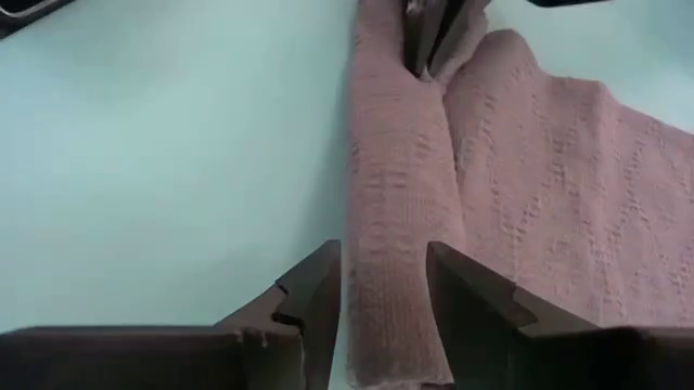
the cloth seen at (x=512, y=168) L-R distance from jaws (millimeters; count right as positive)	+93
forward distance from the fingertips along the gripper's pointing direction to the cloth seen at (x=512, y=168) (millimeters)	119
